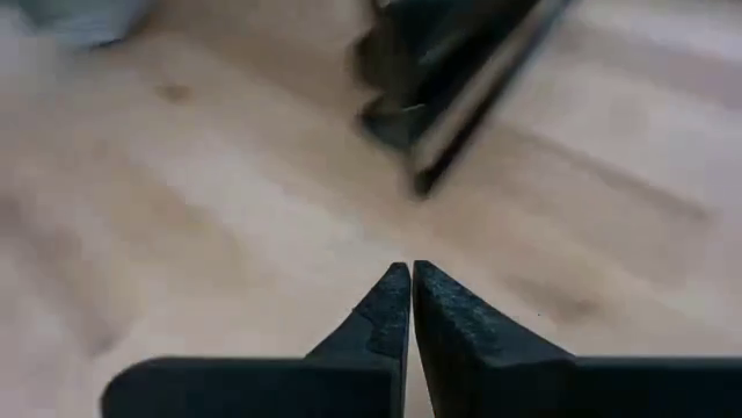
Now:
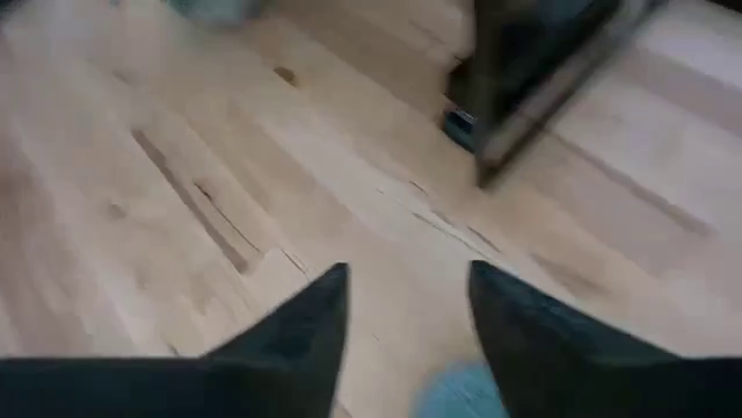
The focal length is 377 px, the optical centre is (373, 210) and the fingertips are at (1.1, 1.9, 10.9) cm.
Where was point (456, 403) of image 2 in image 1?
out of view
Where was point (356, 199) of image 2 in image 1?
[259, 230]
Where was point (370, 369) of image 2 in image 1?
out of view
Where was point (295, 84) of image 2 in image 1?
[181, 102]
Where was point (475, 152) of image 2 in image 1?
[404, 152]
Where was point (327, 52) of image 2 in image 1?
[220, 63]
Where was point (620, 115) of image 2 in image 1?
[574, 94]
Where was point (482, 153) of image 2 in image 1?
[413, 152]
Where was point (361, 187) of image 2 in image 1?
[265, 215]
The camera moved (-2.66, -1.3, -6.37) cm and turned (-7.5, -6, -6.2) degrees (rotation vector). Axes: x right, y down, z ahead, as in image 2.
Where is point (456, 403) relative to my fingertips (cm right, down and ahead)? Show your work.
Match in image 1: out of view, so can't triangulate
Estimated depth ≈ 20.8 cm
Right of the camera = (x - centre x) · depth / focal length = (456 - 373) · 20.8 / 377 = 4.6 cm
Down from the camera = (y - centre y) · depth / focal length = (403 - 210) · 20.8 / 377 = 10.6 cm
Offset = (right, down, depth) - fingertips = (4.6, 10.6, 20.8) - (1.1, 1.9, 10.9) = (3.5, 8.7, 9.9) cm
Between the fingers? no
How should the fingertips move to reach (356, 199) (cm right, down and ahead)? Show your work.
Match in image 1: (259, 230)
Lens distortion: small
With the camera's turn undone = (259, 230) rotated by (7.5, 6, 6.2) degrees = (302, 171)
Disparity in x = 302 - 356 = -54 px
Pixels from centre = 302 - 373 = -71 px
Depth = (focal length · move right - pixels from centre · move ahead) / disparity = (377 · (-2.66) - (-71) · (-6.37)) / (-54) = (-1002.82 - 452.27) / (-54) = -1455.09 / (-54) = 26.9 cm
Right of the camera = (x - centre x) · depth / focal length = (356 - 373) · 26.9 / 377 = -1.2 cm
Down from the camera = (y - centre y) · depth / focal length = (199 - 210) · 26.9 / 377 = -0.8 cm
Offset = (right, down, depth) - fingertips = (-1.2, -0.8, 26.9) - (1.1, 1.9, 10.9) = (-2.3, -2.7, 16.0) cm
Between the fingers? no
